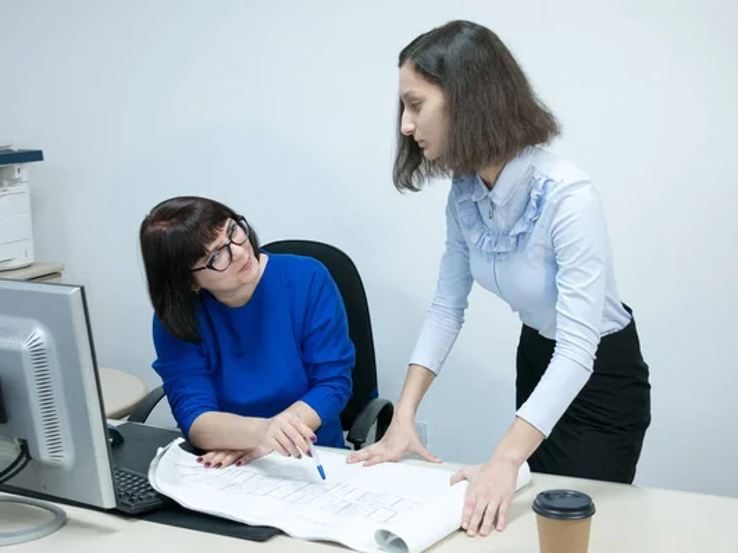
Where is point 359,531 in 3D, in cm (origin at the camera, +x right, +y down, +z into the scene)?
(-1, 38, 144)

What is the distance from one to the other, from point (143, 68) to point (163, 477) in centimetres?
172

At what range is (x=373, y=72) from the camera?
272cm

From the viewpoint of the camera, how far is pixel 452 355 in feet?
9.12

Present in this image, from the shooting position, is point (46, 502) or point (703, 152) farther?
point (703, 152)

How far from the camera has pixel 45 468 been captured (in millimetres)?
1492

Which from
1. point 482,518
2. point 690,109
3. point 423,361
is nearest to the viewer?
point 482,518

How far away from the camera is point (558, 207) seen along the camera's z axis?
1567mm

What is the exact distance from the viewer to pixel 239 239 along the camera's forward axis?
73.7 inches

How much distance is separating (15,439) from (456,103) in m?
0.88

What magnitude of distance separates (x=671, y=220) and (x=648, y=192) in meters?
0.09

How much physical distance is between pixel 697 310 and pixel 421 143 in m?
1.16

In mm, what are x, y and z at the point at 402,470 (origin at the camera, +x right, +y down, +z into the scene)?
(58, 336, 1678)

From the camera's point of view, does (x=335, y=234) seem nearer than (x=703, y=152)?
No

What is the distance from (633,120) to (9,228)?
1.85 m

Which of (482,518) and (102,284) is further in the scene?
(102,284)

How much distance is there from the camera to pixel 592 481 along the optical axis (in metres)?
1.65

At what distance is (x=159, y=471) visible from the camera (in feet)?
5.52

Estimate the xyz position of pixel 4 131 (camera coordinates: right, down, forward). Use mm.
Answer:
(-1233, -492, 3256)

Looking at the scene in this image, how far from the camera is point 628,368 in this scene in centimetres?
180

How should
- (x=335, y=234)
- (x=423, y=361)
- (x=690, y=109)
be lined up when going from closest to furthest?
1. (x=423, y=361)
2. (x=690, y=109)
3. (x=335, y=234)

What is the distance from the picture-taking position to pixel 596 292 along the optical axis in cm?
154

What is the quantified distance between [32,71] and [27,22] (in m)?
0.16
